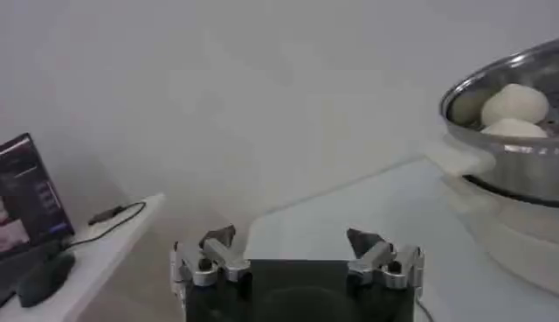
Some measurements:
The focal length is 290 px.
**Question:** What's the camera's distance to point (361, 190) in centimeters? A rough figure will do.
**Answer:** It's 71 cm away.

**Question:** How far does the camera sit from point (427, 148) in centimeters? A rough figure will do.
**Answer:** Approximately 36 cm.

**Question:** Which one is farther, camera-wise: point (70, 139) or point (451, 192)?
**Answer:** It would be point (70, 139).

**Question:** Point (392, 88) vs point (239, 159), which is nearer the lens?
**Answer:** Should be point (392, 88).

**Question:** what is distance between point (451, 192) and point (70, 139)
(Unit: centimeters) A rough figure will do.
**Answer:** roughly 90 cm

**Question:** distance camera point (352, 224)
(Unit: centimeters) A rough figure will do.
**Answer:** Roughly 62 cm from the viewpoint.

